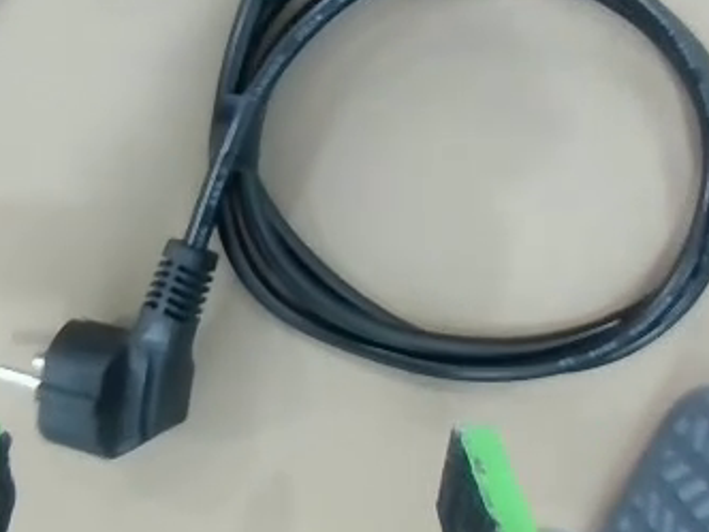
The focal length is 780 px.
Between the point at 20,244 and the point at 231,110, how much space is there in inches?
2.99

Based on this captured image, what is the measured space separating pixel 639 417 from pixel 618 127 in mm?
102

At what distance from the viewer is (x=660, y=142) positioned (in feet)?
0.764

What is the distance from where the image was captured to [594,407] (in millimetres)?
254

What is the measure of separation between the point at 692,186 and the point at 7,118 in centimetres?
21.5

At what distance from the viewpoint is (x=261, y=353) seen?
0.232m

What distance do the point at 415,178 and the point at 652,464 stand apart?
0.136 m

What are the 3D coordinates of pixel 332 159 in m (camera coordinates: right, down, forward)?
(-0.006, -0.030, 0.219)

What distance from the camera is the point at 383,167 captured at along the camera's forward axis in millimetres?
222

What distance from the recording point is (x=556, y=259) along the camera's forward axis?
238 millimetres

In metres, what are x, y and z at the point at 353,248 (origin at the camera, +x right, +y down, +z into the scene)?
(0.000, -0.005, 0.228)

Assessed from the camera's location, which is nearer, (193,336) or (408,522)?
(193,336)

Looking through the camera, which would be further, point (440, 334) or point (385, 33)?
point (440, 334)

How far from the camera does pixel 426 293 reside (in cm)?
23.5

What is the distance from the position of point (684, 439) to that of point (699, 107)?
0.112 m

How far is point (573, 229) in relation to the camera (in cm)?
23.6

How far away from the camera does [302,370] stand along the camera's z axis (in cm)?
23.5

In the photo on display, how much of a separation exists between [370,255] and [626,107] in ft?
0.303

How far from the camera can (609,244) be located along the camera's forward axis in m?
0.239

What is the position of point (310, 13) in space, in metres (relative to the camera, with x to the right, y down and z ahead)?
(-0.011, -0.066, 0.197)

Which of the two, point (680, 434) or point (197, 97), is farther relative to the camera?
point (680, 434)
